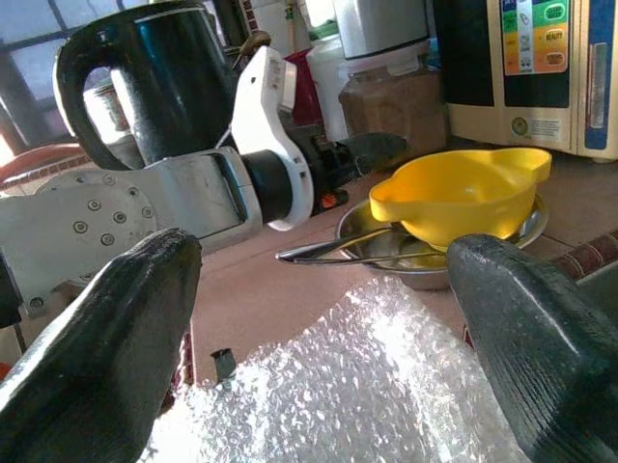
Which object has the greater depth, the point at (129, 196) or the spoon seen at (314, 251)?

spoon seen at (314, 251)

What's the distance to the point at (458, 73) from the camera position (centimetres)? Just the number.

46.9

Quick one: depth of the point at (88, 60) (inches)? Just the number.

16.6

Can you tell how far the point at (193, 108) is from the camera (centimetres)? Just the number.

47.4

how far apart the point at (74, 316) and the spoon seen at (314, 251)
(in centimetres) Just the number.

26.9

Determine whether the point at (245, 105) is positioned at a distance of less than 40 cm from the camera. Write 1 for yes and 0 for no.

1

